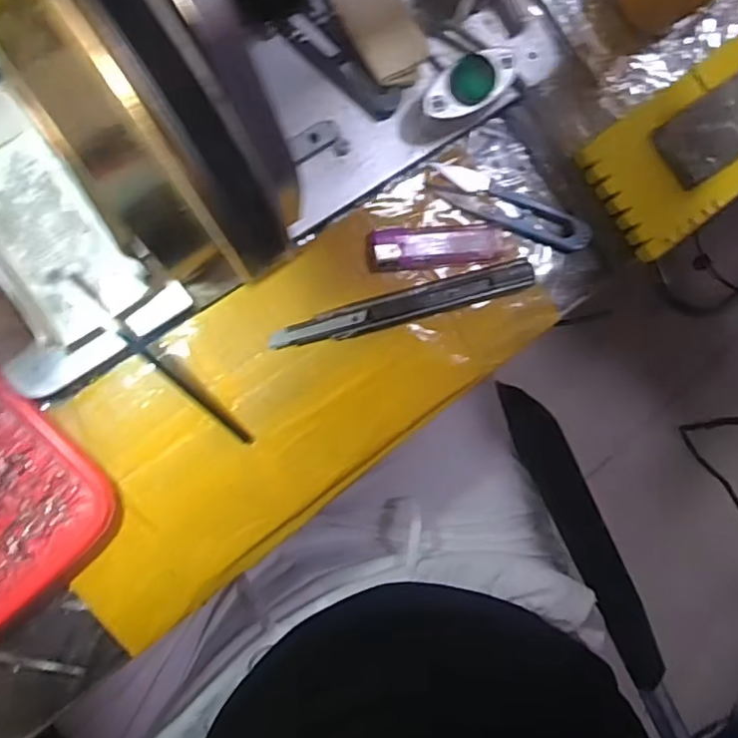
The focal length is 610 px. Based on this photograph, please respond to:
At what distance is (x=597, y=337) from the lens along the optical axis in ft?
4.28

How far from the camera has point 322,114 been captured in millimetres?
326

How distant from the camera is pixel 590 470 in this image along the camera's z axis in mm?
1369

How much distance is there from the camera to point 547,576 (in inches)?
20.10

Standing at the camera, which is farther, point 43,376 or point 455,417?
point 455,417

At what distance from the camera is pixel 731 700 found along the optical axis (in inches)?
50.15

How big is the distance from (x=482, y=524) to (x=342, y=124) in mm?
351

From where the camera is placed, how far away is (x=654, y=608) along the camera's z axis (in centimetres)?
133.5

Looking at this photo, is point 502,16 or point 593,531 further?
point 593,531

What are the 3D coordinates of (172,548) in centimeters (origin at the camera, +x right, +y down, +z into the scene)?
(-10.7, 9.8, 33.5)

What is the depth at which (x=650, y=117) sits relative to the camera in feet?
1.20

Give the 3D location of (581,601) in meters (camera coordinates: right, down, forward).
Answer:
(0.178, 0.194, 0.506)

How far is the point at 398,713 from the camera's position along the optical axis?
521 mm

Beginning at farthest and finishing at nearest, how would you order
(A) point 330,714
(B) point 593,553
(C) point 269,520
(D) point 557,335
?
(D) point 557,335, (B) point 593,553, (A) point 330,714, (C) point 269,520

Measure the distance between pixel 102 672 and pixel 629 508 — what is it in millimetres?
1260

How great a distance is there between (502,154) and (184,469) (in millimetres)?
259

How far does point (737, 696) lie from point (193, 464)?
142.4cm

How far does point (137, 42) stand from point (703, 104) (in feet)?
1.17

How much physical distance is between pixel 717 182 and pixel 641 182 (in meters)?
0.05

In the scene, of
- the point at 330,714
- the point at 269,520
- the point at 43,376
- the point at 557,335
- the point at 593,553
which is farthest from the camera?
the point at 557,335

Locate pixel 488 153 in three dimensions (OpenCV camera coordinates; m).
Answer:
(0.072, -0.130, 0.360)

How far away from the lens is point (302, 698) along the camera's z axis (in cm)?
49.2

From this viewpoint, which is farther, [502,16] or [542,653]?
[542,653]
